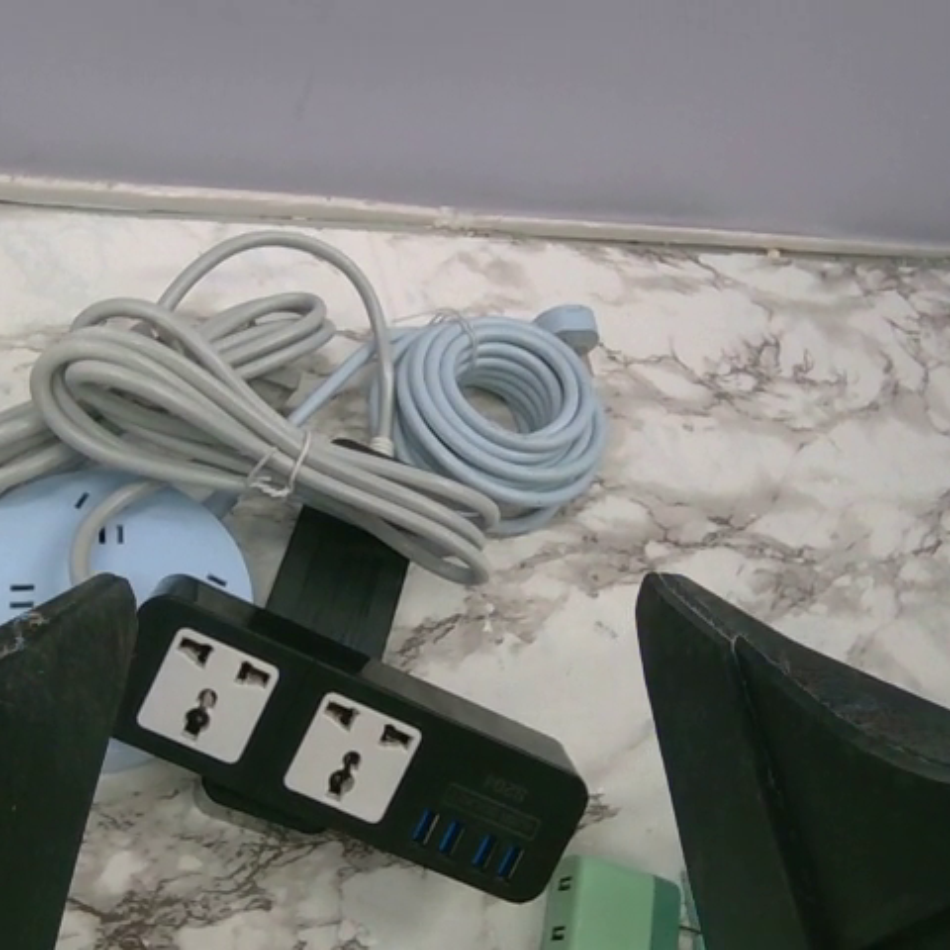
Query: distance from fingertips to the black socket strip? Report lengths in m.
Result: 0.137
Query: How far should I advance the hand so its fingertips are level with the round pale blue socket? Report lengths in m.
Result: 0.095
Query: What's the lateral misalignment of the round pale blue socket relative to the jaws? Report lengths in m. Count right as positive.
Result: -0.141
